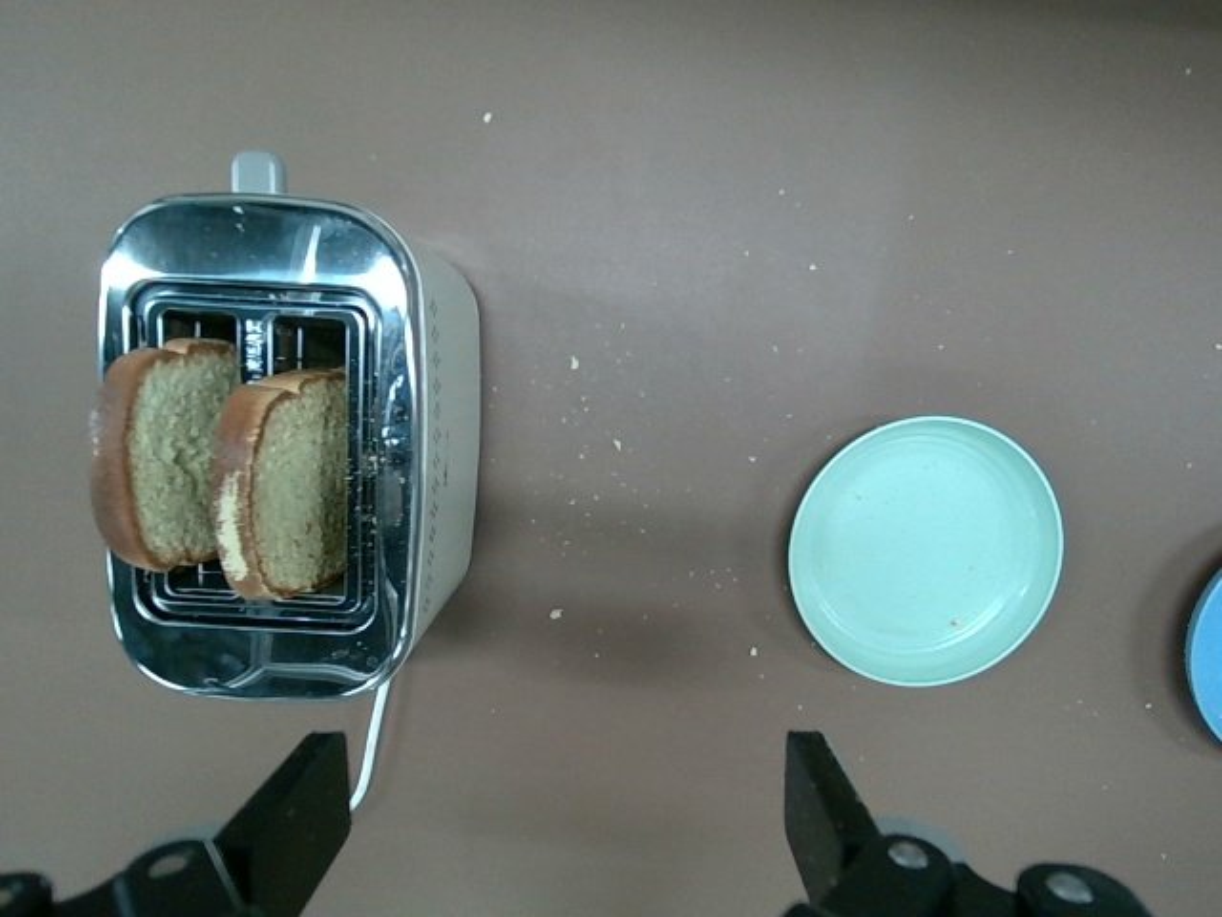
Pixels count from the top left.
- If the robot was trying to centre the mint-green plate seen at (927,545), did its aim overshoot to the right? Format: JSON
- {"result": "no"}
- If someone blew on the mint-green plate seen at (927,545) from the side facing away from the middle of the photo, which way would it drift in the image, right or left? Format: JSON
- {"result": "left"}
